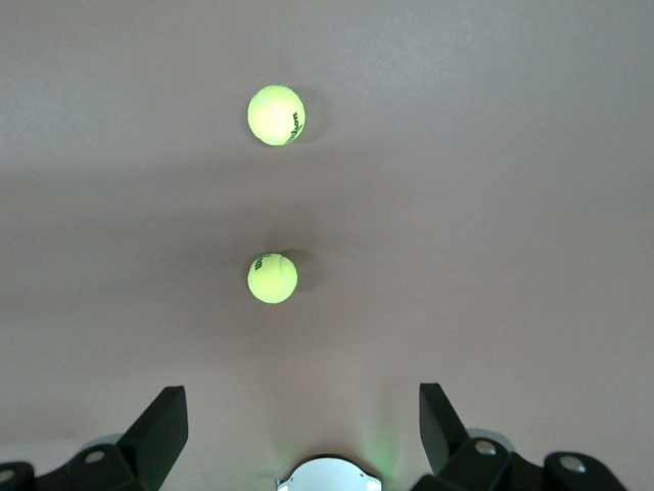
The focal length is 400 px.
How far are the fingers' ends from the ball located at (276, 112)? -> Measured at the fingertips, my distance to the ball located at (276, 112) is 35.5 centimeters.
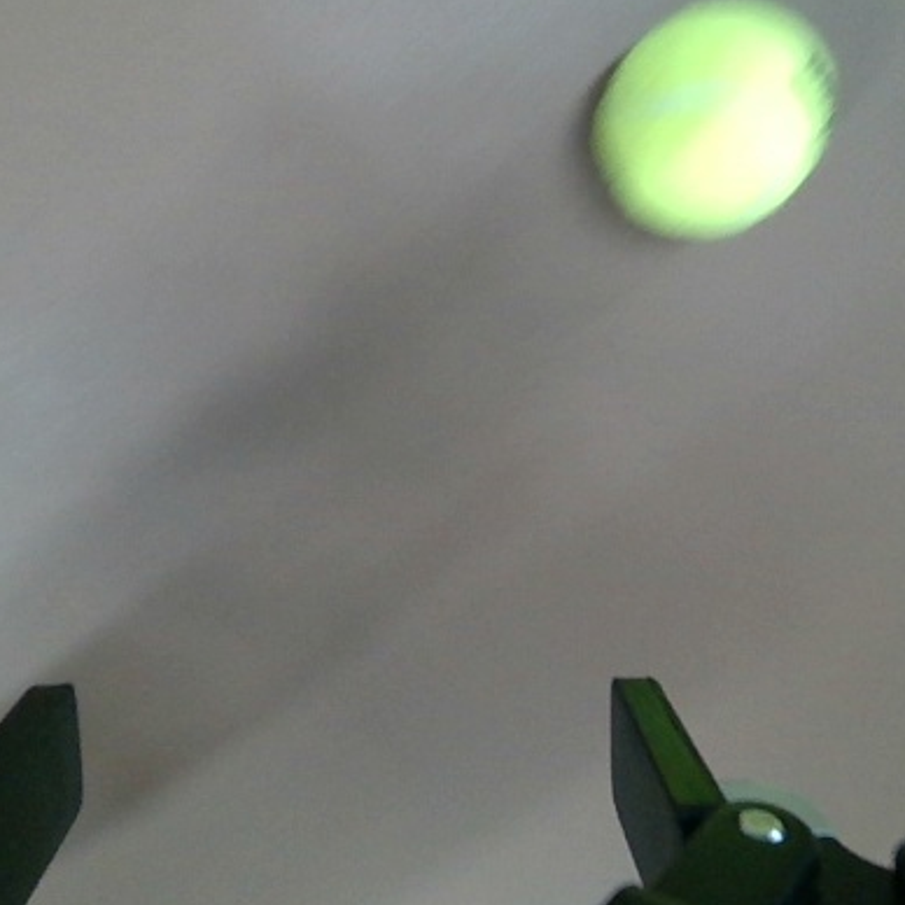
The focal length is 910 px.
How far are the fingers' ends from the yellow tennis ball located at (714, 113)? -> Measured at the fingertips, my distance to the yellow tennis ball located at (714, 113) is 19.3 centimeters.
